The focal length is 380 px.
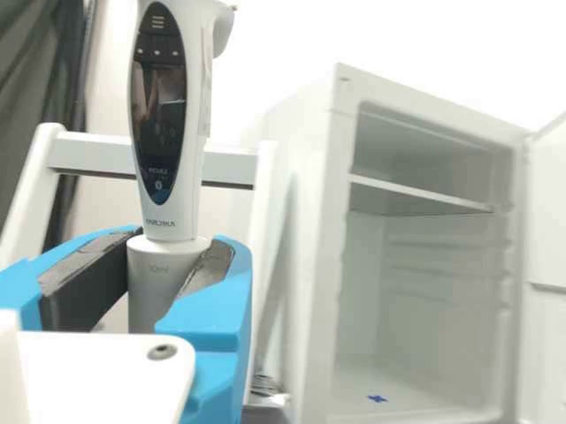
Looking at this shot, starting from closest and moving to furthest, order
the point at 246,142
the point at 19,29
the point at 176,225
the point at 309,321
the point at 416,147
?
the point at 176,225 < the point at 309,321 < the point at 416,147 < the point at 246,142 < the point at 19,29

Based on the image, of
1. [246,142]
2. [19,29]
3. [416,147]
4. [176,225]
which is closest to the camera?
[176,225]

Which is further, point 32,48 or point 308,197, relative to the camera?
point 32,48

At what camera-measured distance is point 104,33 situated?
1345 millimetres

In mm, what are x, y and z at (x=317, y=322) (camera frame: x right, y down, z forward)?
(32, 118, 408)

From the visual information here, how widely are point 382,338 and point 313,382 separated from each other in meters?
0.375

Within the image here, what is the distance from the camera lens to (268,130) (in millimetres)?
595

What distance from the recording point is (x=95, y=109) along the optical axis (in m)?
1.302

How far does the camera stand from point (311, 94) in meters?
0.466

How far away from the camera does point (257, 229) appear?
1.401 ft

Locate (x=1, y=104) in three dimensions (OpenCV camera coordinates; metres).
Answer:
(-0.819, -0.309, 1.118)

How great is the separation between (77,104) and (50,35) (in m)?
0.224

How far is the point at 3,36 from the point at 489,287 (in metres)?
1.375

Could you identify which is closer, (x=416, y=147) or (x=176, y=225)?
(x=176, y=225)

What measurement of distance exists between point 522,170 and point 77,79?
1.295m

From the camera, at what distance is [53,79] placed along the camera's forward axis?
1247 mm

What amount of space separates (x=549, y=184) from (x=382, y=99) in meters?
0.294

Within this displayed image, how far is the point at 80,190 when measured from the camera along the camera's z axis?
1301 millimetres

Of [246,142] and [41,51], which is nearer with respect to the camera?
[246,142]

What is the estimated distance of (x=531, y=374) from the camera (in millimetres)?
537

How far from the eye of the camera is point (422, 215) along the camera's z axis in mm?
698

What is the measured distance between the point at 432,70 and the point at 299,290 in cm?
56.4

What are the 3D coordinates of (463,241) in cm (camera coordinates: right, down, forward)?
(27.9, 4.7, 61.2)
